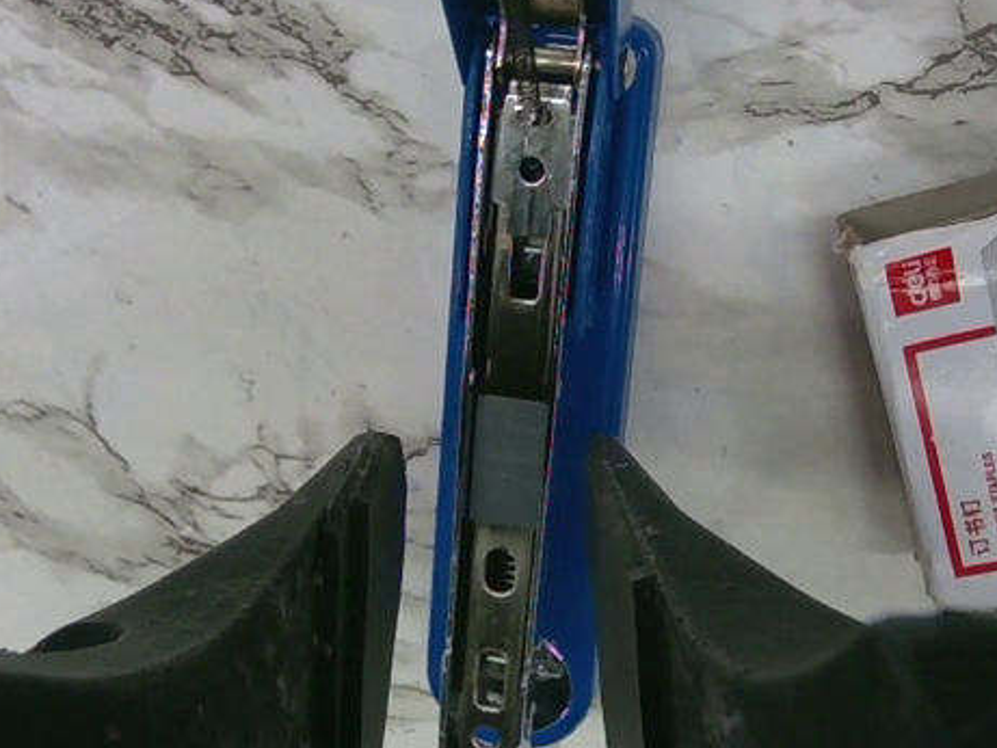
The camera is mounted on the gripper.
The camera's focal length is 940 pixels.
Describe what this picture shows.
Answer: An open blue stapler with a short grey strip of staples in its metal channel lies on a marble-patterned surface between two black gripper fingers, with a white and red Deli box to the right.
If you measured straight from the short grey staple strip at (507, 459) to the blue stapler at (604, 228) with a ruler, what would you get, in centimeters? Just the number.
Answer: 4.2
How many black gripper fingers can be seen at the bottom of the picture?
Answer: Two
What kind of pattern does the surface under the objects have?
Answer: White and grey marble
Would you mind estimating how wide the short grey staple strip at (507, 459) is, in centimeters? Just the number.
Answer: 1.2
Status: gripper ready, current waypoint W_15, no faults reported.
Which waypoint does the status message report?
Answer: W_15
